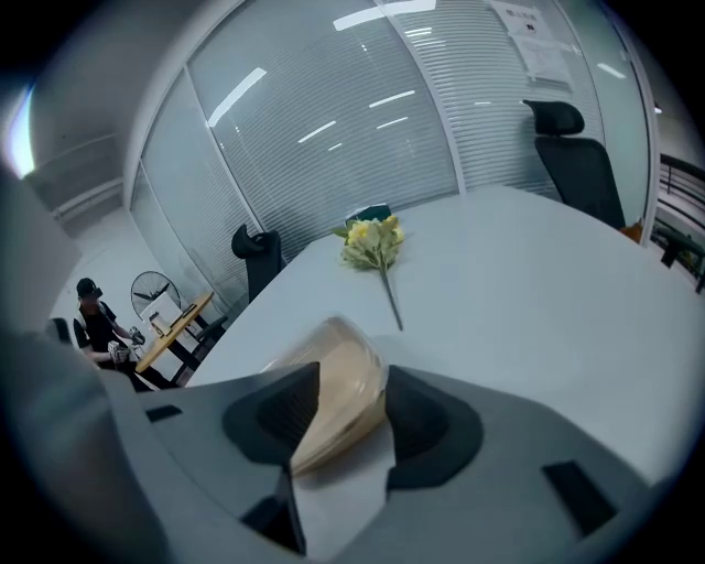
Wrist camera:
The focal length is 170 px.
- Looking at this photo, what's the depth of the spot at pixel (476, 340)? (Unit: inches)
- 5.8 inches
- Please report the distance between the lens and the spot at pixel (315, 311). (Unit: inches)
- 12.4 inches
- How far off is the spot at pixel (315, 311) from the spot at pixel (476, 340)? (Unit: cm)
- 26.5 centimeters
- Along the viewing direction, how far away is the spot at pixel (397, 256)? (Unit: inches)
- 14.6 inches
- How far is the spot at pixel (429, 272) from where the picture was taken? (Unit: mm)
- 276 millimeters
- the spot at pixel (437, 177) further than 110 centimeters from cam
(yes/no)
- no
